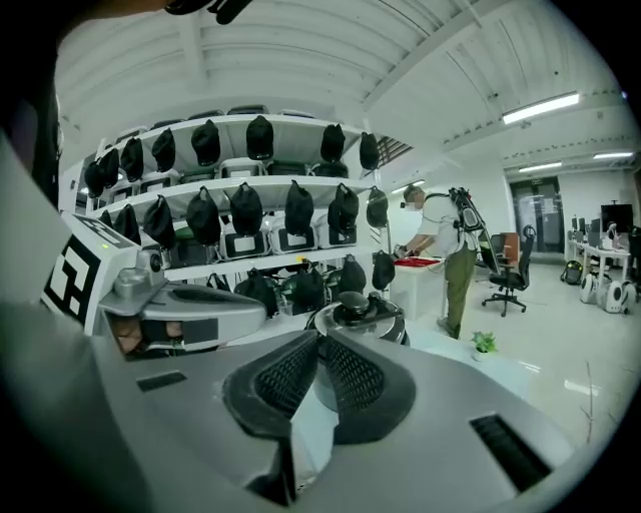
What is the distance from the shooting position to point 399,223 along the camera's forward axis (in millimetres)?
4242

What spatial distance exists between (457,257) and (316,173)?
1.307 metres

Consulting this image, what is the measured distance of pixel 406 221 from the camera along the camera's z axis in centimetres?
399.1

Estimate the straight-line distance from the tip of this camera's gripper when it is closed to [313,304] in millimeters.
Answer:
719

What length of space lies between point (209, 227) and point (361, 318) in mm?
681

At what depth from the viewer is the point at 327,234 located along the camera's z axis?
3.425 feet

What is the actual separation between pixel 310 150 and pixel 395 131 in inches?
73.44

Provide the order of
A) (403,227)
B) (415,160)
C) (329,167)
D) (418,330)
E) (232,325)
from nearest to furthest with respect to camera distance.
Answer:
(232,325) → (418,330) → (329,167) → (415,160) → (403,227)

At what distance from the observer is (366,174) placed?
1003 millimetres

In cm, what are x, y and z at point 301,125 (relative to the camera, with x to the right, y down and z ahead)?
(-10.1, -82.2, 78.3)

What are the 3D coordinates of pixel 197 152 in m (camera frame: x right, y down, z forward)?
(-0.605, -0.517, 0.552)

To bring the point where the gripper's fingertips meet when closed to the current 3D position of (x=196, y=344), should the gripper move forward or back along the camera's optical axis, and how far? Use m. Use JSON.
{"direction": "back", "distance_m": 0.021}

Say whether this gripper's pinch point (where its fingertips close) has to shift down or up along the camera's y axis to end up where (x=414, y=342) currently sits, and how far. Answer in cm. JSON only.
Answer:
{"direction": "down", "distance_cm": 29.2}

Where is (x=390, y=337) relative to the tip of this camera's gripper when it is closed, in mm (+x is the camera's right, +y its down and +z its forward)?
(156, 117, 167)

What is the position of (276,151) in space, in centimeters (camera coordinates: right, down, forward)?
(-33.0, -83.3, 105.5)

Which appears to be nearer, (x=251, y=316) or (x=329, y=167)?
(x=251, y=316)

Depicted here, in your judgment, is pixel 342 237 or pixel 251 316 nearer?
pixel 251 316

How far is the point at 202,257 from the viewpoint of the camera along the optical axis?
74.5cm

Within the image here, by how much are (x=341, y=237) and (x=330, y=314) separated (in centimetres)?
76.8

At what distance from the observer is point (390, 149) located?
3496 millimetres

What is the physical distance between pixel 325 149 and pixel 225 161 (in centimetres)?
62.7

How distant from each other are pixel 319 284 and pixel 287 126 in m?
0.978

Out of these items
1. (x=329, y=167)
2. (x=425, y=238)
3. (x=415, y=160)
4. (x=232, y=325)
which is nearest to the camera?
(x=232, y=325)

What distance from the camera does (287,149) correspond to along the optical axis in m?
1.049

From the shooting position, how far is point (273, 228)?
3.054 feet

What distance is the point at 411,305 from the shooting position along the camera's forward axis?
1.298 m

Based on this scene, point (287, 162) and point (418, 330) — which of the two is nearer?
point (418, 330)
